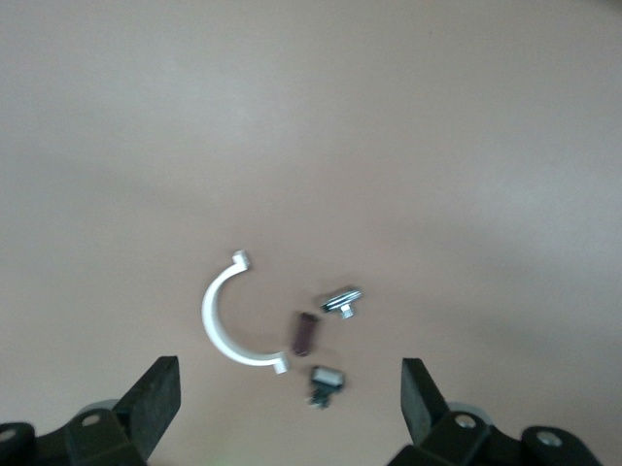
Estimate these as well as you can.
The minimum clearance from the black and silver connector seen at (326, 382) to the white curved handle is 3.6cm.
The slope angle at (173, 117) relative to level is 0 deg.
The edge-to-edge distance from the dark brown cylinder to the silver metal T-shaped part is 1.8cm.
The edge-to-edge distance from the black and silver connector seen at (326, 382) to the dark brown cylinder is 3.1cm.
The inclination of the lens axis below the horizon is 79 deg.
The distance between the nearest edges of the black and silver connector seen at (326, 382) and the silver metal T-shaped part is 9.1cm.
